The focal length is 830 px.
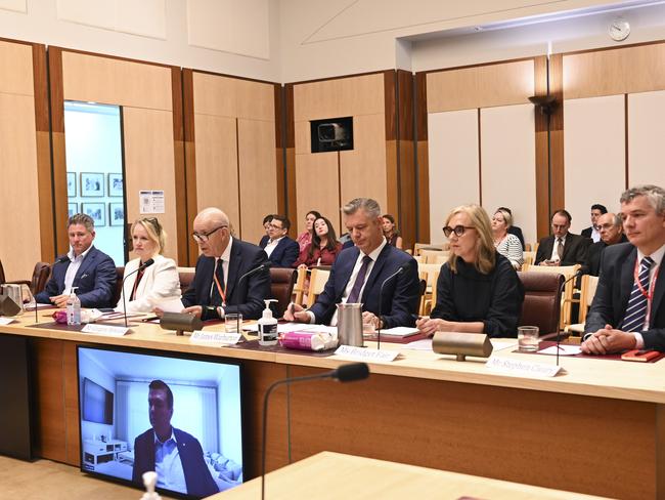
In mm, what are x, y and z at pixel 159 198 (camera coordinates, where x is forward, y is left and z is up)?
(10320, 2167, 646)

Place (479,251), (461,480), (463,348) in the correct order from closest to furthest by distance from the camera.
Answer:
(461,480), (463,348), (479,251)

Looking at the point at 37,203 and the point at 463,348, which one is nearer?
the point at 463,348

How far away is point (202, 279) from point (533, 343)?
7.59 ft

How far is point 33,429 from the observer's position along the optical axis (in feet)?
14.9

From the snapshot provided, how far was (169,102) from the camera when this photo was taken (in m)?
10.5

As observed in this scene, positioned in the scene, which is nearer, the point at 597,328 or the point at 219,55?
the point at 597,328

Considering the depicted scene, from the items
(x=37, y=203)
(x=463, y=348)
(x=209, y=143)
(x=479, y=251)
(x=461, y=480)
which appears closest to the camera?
(x=461, y=480)

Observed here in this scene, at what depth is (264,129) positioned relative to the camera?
11953mm

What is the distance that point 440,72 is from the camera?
37.2ft

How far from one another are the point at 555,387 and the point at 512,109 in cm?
859

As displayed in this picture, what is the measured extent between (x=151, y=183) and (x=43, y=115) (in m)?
1.67

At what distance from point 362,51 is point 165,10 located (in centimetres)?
276

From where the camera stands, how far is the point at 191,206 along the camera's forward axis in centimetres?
1077

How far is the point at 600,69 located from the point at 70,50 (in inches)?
249

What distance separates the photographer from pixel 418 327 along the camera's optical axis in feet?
12.4

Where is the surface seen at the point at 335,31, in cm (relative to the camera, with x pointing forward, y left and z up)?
(1167, -4, 309)

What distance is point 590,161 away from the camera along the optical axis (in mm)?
10367

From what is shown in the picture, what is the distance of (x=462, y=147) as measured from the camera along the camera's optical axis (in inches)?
442

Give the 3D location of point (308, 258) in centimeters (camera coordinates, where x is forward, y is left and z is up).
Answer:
(973, 28, -10)

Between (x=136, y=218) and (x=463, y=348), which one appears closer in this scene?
(x=463, y=348)

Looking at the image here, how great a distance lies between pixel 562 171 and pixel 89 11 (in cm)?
608

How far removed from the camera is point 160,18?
10.3 m
